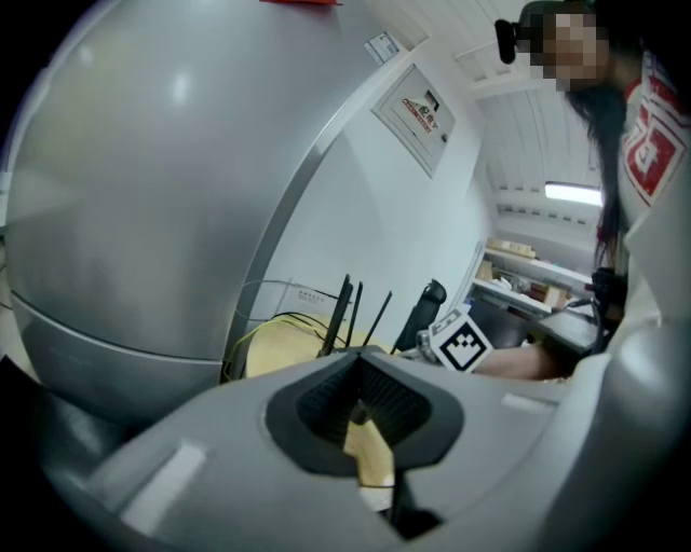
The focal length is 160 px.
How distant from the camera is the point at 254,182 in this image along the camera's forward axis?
0.193m

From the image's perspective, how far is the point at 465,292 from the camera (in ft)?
5.686

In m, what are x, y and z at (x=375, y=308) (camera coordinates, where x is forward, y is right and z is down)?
(0.836, 0.139, 0.187)

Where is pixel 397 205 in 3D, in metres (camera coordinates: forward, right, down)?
(0.706, 0.228, -0.316)

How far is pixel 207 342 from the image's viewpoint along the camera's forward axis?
221 millimetres

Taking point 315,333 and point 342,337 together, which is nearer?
point 315,333

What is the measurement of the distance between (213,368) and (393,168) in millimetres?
893

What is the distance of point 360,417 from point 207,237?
0.374 m

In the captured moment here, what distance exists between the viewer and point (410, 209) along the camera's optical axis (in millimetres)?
750

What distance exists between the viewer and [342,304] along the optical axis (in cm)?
28.2

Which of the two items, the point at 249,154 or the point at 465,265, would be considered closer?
the point at 249,154

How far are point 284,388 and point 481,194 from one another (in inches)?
92.09

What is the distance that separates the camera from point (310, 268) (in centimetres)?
61.1

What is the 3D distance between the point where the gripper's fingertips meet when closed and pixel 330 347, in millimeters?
195

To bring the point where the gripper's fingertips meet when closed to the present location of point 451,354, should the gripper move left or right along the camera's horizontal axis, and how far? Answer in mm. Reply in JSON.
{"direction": "right", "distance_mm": 118}

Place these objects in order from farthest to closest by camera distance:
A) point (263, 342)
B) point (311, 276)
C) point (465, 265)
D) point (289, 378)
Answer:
1. point (465, 265)
2. point (311, 276)
3. point (263, 342)
4. point (289, 378)

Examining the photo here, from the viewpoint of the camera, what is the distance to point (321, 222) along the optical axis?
57.7 centimetres

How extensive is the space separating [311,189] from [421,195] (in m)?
0.570

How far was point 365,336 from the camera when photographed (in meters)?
0.644

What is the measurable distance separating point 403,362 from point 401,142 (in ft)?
2.831

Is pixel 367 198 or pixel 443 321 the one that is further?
pixel 367 198

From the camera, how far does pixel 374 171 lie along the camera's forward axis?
1.980 feet

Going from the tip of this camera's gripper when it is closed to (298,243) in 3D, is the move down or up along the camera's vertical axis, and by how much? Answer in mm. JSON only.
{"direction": "up", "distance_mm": 162}

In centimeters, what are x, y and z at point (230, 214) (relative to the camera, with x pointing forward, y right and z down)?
(19.0, -16.4, -8.3)

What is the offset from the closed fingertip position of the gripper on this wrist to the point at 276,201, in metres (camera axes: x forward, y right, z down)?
(0.114, -0.117, -0.164)

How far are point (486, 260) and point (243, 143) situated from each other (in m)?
2.414

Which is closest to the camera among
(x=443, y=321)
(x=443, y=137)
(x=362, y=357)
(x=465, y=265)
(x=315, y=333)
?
(x=362, y=357)
